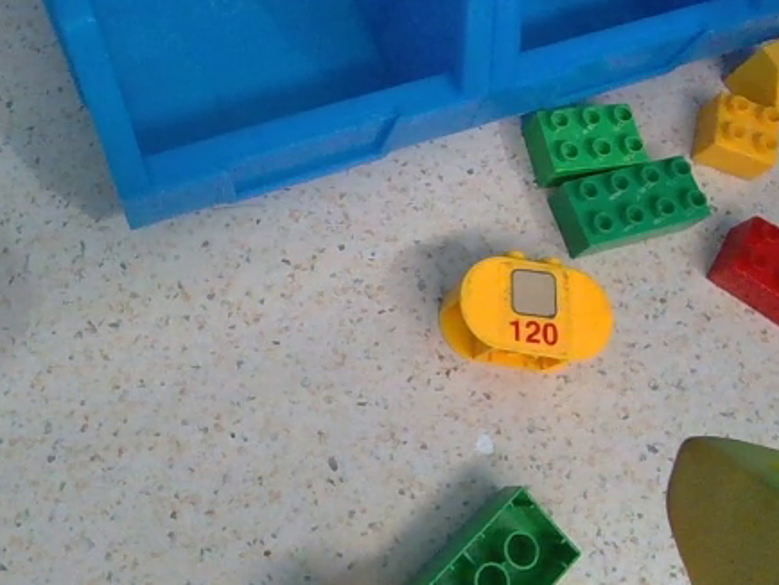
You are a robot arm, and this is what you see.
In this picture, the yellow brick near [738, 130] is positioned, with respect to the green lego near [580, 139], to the right.
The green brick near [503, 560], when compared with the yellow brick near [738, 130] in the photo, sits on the left.
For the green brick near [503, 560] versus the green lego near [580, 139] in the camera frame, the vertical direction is down.
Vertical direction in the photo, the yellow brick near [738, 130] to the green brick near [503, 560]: down.
